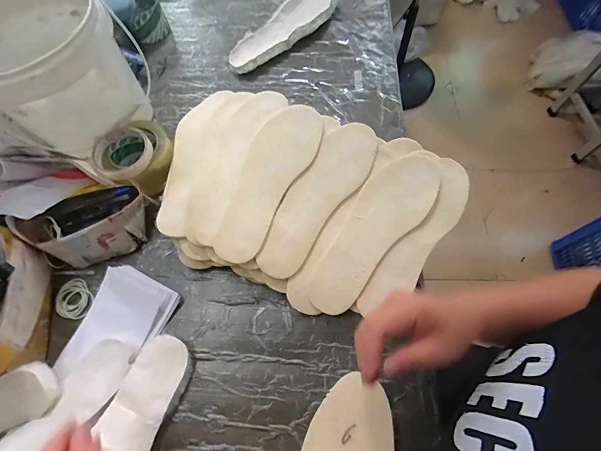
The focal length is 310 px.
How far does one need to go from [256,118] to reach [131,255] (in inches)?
11.25

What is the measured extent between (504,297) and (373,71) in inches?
18.30

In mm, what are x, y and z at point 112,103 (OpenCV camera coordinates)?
(-286, -185, 470)

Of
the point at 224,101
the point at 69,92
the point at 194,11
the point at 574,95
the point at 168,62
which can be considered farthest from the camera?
the point at 574,95

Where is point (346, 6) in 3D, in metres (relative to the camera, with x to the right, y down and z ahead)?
(0.097, -0.466, 0.656)

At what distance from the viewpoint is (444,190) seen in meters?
0.46

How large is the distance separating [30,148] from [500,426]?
2.055 feet

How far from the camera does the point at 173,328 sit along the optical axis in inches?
16.84

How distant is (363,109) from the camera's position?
54.9 centimetres

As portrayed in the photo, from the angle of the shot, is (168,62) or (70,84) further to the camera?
(168,62)

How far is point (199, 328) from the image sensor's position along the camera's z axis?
0.42 meters

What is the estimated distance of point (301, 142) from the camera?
463mm

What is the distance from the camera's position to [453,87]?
147.4cm

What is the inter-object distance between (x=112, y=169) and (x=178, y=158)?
96 millimetres

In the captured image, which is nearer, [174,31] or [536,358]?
[536,358]

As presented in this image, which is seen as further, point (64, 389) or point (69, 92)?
point (69, 92)

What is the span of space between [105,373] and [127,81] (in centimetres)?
43.4

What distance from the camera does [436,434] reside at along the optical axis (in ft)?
1.15

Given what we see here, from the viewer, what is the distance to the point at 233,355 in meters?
0.41

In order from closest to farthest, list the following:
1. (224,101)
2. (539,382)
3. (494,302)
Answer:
(539,382) → (494,302) → (224,101)

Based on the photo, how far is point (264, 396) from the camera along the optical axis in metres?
0.38

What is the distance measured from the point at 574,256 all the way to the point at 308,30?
118.4 cm

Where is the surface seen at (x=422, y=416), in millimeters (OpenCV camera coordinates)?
(142, 222, 360)
